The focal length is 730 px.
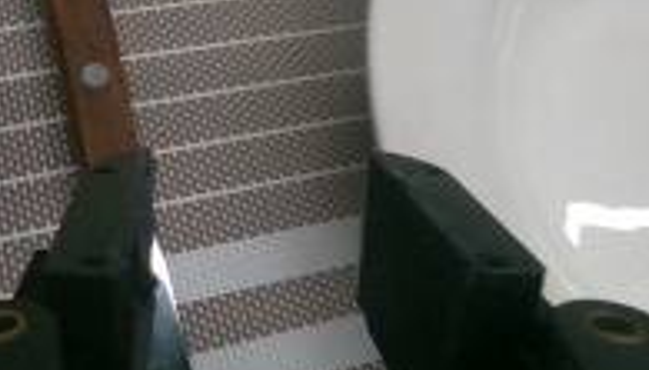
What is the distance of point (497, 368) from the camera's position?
84mm

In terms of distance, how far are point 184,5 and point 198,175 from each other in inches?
1.90

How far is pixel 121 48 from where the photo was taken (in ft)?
0.58

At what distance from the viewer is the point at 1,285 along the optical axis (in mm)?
147

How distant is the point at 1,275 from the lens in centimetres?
14.8

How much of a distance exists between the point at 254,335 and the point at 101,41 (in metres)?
0.08

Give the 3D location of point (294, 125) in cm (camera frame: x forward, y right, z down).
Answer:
(18.5, -0.8, -1.5)

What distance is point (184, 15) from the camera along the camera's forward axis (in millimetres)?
187

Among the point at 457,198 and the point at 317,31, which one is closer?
the point at 457,198

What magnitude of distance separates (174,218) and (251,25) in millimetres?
59

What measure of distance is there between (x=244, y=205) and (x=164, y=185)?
20mm

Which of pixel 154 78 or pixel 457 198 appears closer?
pixel 457 198

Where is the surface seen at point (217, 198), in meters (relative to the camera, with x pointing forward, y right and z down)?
(0.171, -0.026, 0.003)

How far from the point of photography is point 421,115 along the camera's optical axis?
0.16 m

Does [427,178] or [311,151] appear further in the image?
[311,151]

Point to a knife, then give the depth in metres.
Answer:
(78, 31), 0.163 metres

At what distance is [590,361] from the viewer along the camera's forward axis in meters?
0.07

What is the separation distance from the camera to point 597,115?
20.6cm
